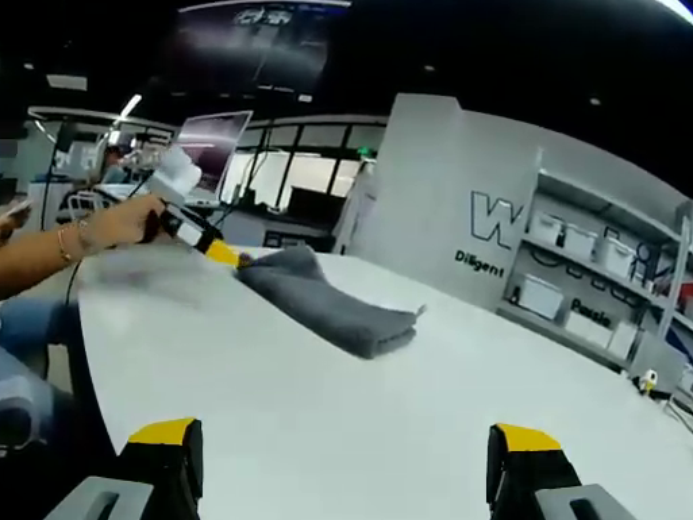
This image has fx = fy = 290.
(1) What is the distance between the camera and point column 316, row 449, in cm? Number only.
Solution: 18.4
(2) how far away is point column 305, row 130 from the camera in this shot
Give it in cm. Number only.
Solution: 467.5
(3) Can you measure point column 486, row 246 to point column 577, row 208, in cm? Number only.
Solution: 106.7
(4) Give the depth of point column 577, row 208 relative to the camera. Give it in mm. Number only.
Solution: 2063
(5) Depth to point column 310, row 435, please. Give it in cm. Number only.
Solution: 19.7
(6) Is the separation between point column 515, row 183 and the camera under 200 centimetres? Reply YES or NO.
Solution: NO
